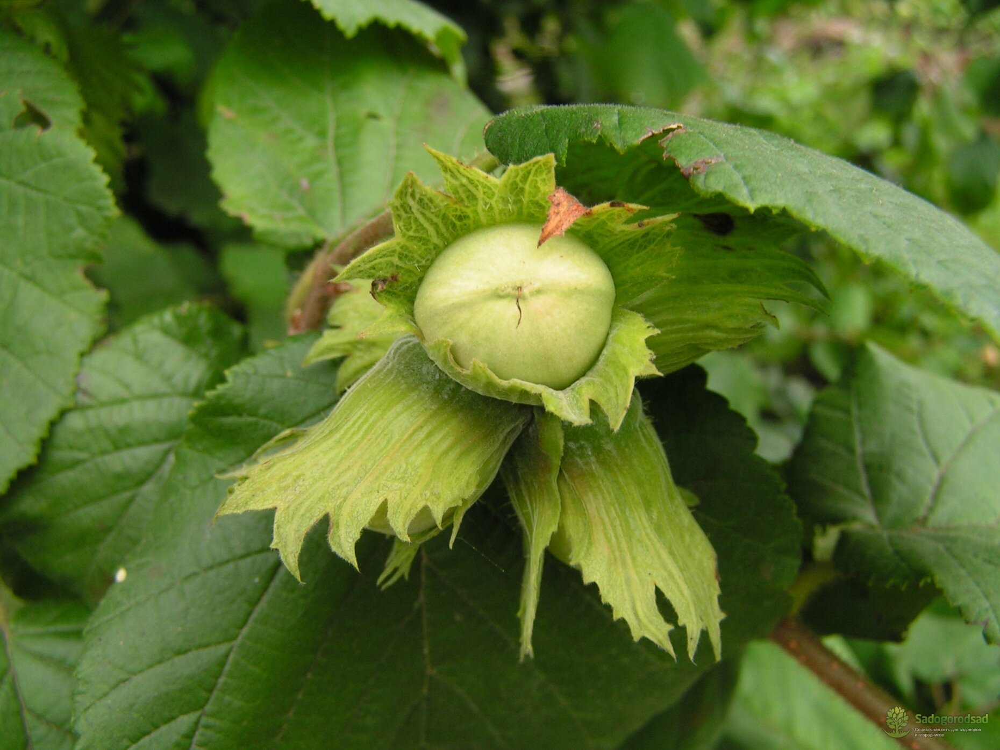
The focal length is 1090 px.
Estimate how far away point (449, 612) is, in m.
0.13
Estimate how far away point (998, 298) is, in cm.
9.7
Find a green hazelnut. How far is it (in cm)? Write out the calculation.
Position in the image: (519, 304)
Edges: (421, 286), (609, 320)
Apparent span = sqrt((609 - 421)^2 + (320 - 286)^2) = 191 px
Real span ≈ 1.8 cm
Depth = focal length * real span / apparent span = 1090 * 1.8 / 191 = 10.3 cm
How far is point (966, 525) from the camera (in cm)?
14.5
